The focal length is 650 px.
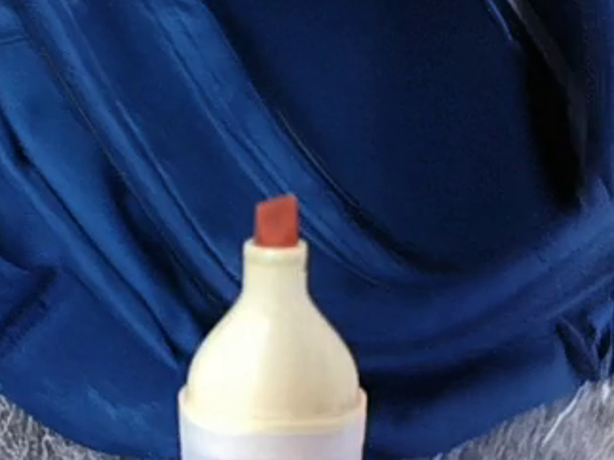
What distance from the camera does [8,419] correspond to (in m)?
0.240

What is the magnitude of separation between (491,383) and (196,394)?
17.8cm

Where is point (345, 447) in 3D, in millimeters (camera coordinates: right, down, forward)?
(5, 27, 78)

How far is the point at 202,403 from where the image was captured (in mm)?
77

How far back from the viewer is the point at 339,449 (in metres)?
0.077

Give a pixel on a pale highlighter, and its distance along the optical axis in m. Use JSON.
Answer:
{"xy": [268, 424], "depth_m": 0.074}

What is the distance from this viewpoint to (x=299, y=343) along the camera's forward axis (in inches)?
3.02

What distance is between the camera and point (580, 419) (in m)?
0.363

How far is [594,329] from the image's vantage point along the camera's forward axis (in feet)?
0.786

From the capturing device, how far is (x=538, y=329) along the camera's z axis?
22.9 centimetres

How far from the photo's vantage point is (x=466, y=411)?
23.2 centimetres

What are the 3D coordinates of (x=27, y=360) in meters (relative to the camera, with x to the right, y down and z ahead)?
(-0.082, 0.039, 0.177)
